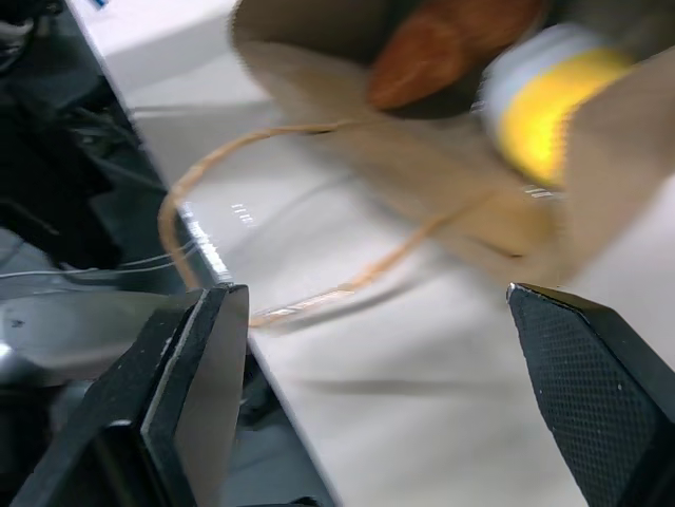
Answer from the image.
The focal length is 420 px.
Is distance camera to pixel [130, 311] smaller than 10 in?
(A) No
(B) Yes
A
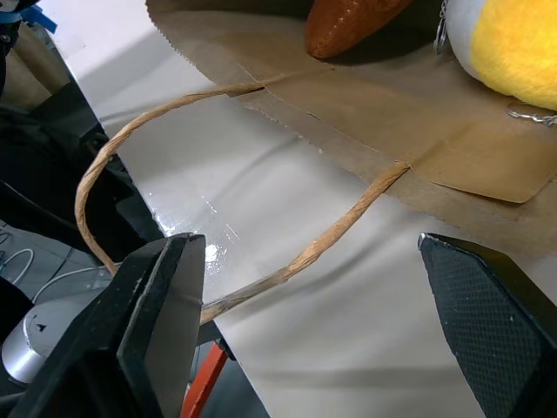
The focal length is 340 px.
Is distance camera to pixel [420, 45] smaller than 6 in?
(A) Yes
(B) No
B
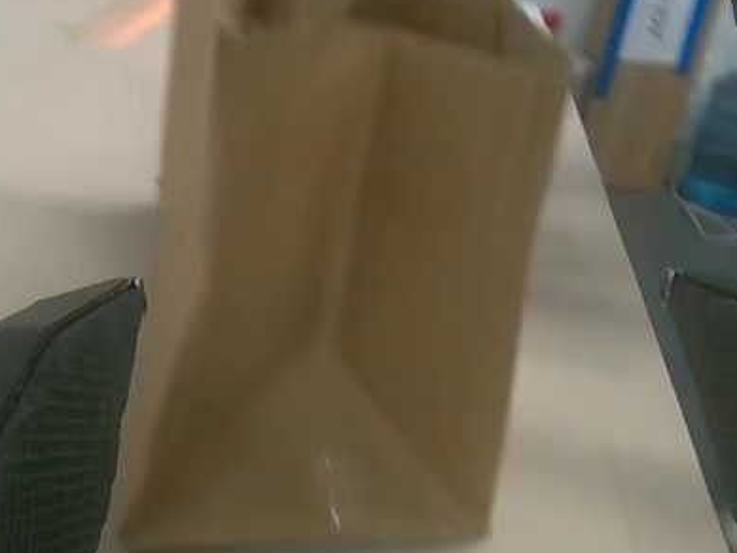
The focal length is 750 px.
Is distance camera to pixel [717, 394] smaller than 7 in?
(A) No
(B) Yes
B
